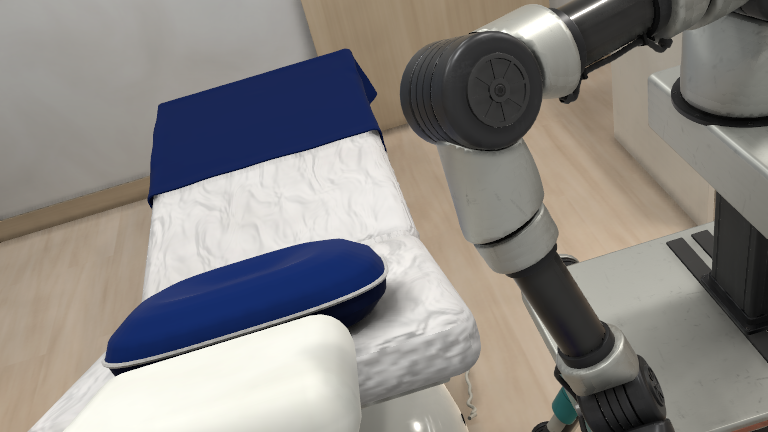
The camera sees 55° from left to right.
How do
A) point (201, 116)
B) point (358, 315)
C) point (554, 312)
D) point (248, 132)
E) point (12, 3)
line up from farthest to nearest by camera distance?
point (12, 3) → point (201, 116) → point (248, 132) → point (358, 315) → point (554, 312)

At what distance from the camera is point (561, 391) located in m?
1.430

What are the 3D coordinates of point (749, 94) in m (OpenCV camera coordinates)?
(0.383, -0.127, 0.770)

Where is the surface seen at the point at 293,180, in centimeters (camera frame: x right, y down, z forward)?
(-21.4, -8.4, 174.2)

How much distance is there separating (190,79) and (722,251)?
7.410 feet

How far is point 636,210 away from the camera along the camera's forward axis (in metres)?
2.324

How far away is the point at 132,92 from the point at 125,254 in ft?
2.032

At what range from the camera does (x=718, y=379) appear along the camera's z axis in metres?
0.955

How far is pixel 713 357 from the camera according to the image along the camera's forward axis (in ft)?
3.225

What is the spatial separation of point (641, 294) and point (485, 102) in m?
0.630

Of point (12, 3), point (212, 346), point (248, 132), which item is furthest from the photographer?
point (12, 3)

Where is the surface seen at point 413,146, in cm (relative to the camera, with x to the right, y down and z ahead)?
(11.7, -27.6, 292.4)

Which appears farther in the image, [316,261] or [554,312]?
[316,261]

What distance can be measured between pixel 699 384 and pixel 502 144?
54.7cm

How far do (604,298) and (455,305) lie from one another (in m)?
0.306

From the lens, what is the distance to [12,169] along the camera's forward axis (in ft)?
9.502

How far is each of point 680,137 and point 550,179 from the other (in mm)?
1691

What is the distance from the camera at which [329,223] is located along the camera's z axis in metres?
1.572

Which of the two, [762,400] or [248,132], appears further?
[248,132]

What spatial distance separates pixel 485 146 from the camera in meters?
0.598

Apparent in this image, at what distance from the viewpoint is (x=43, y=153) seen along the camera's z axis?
9.461 feet

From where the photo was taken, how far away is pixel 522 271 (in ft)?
2.154

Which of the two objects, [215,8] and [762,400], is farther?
[215,8]
